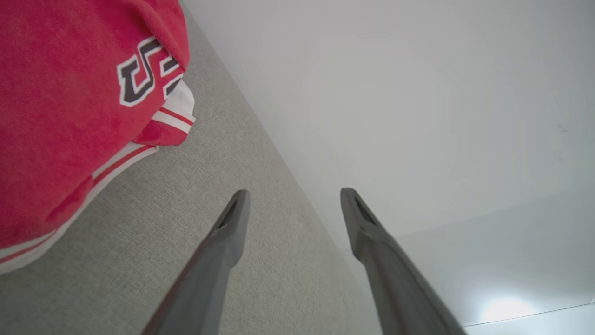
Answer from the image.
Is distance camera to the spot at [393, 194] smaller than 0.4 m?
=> no
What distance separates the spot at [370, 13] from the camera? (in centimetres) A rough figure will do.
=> 44 cm
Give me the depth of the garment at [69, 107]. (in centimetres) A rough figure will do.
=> 9 cm
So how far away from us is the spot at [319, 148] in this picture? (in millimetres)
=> 626 mm
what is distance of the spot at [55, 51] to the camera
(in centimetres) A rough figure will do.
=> 9 cm
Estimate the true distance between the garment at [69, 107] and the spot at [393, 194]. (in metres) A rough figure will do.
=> 0.73 m
